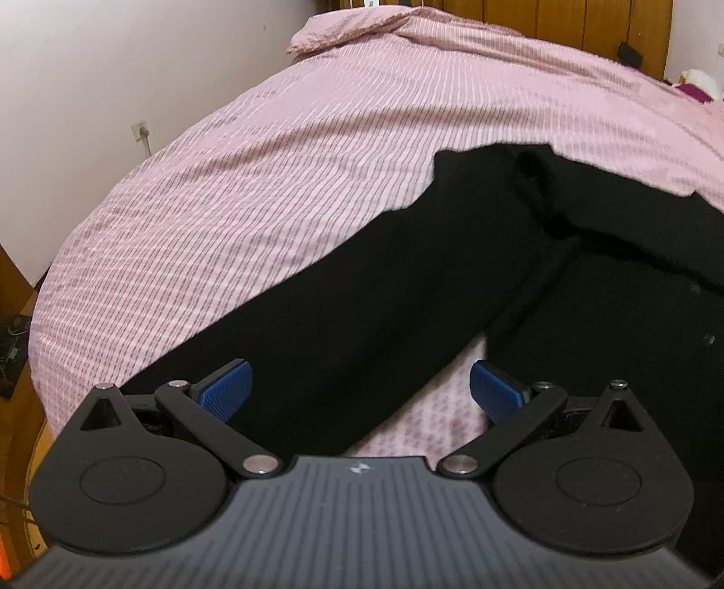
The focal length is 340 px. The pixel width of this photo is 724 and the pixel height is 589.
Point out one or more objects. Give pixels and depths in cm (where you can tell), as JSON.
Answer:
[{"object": "pink checked bedcover", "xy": [271, 172], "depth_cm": 35.6}, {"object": "floor", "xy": [16, 430]}, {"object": "white wall", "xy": [91, 91]}]

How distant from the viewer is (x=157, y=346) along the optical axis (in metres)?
0.221

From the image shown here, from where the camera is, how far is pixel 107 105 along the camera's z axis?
107.5 cm

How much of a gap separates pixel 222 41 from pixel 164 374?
2221 millimetres

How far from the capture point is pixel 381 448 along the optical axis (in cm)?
17.4

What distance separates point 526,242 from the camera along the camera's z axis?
0.793 feet

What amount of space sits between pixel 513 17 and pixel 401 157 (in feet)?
9.158

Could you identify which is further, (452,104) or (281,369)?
(452,104)

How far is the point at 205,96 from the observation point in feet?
5.333

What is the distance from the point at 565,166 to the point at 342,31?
2.904ft

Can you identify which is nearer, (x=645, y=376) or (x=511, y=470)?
(x=511, y=470)

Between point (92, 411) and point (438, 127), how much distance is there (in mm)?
449

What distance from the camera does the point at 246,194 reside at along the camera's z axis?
32.6cm

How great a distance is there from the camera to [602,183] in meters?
0.307

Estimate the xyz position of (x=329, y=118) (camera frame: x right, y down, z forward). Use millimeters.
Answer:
(-37, -216, 391)

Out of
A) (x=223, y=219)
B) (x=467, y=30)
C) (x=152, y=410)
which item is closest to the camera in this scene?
(x=152, y=410)

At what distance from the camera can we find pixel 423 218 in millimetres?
261

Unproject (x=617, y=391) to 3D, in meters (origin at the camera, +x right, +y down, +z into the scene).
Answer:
(0.080, 0.032, 0.079)
